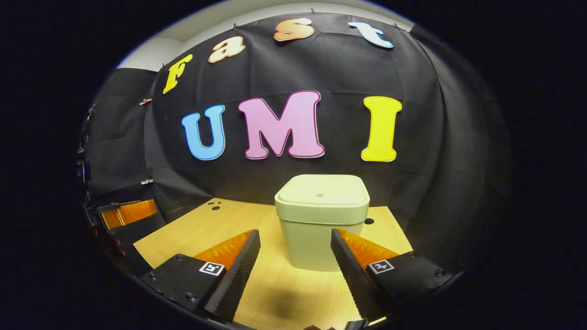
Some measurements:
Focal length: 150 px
Question: In this picture, how far from the camera is the black cloth wall seen at <412, 184>, in cm? Digits only.
Answer: 52.0

Question: Which one is more in the foreground, the surface at <288, 60> or the desktop garbage bin seen at <321, 220>?
Answer: desktop garbage bin seen at <321, 220>

Question: How far is the surface at <369, 118> from where the picture was taken, in cm? Digits only.
Answer: 47.1

Question: Estimate depth: the surface at <308, 262>. Answer in cm. Digits only.
Answer: 31.1

